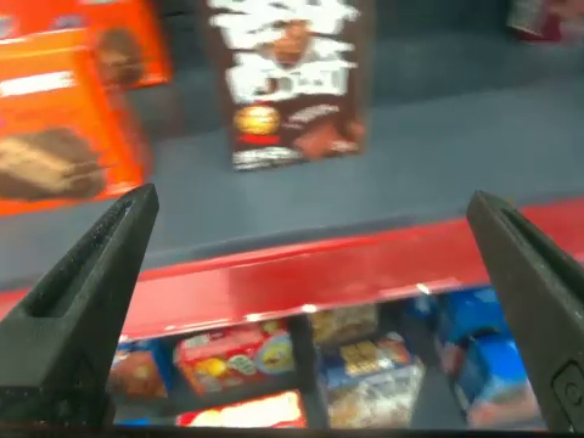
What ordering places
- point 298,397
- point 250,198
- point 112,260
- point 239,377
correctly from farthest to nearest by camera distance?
point 239,377, point 298,397, point 250,198, point 112,260

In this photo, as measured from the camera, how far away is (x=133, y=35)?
14.63 inches

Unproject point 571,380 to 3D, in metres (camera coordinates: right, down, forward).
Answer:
(0.055, 0.032, 0.079)

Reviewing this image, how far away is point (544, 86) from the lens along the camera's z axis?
34.1 cm

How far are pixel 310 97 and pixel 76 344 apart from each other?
20.6cm

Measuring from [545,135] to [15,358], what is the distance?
32.9 cm

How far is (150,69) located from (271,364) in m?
0.42

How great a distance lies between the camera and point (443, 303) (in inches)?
21.77

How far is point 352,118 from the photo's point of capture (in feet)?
0.87

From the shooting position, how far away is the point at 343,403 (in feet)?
1.47

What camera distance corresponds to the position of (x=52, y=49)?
199 millimetres

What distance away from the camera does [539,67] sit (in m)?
0.37

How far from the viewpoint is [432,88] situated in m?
0.35

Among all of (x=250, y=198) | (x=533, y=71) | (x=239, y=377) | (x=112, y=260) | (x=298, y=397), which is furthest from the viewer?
(x=239, y=377)

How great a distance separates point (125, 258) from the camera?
100 millimetres

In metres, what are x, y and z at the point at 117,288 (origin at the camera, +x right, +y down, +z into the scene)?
(-0.042, 0.017, 0.094)

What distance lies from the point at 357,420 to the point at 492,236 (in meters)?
0.44

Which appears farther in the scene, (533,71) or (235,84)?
(533,71)

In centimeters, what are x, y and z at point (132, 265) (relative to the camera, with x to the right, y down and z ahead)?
(-4.2, 1.2, 10.4)

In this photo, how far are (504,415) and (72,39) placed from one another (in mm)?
595

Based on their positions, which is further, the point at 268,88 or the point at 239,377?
the point at 239,377

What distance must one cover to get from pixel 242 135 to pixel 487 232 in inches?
6.96

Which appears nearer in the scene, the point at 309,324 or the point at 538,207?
the point at 538,207
